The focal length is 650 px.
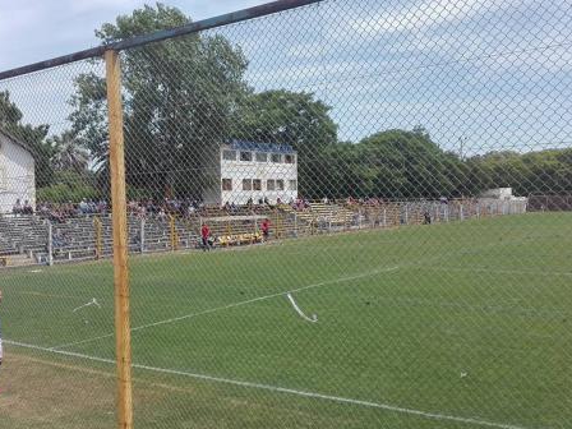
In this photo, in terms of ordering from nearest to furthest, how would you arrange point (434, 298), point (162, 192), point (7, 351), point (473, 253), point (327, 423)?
point (162, 192), point (327, 423), point (7, 351), point (434, 298), point (473, 253)

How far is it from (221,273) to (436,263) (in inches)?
291

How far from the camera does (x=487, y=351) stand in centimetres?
985

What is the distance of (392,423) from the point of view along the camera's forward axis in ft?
22.9

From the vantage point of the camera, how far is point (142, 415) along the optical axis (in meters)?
7.35

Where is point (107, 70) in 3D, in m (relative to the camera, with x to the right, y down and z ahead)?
(-1.27, -1.02, 4.65)

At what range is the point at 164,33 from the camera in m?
4.58

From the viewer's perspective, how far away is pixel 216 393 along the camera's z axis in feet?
26.5

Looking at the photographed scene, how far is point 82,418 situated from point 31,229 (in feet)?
39.0

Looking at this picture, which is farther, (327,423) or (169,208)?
(327,423)

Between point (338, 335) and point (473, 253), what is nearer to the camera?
point (338, 335)

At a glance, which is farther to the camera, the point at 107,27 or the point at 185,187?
the point at 107,27

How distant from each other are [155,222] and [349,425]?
297 centimetres

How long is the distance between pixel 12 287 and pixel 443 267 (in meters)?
13.1

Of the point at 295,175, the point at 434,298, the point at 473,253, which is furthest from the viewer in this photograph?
the point at 473,253

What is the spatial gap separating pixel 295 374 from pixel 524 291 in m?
9.13

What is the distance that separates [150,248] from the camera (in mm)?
10585

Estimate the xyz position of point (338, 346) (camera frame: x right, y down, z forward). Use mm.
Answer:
(852, 2123, 10469)

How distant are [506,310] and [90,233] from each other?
1378cm

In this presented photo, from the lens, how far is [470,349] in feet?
32.7

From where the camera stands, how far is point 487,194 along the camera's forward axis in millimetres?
3875

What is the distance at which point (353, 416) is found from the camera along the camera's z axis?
23.5 ft

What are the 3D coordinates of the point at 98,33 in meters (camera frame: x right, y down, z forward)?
(-9.60, -9.28, 33.56)
